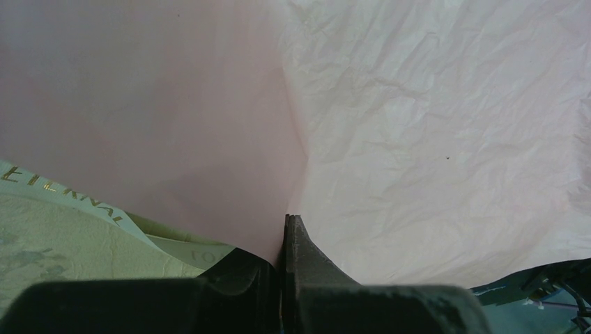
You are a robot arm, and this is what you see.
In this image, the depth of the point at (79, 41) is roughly 0.127 m.
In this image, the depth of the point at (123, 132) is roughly 0.154 m.
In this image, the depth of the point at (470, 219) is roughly 0.271 m.
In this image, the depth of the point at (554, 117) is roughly 0.223 m.
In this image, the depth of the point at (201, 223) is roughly 0.191 m.
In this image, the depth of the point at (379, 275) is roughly 0.266 m.
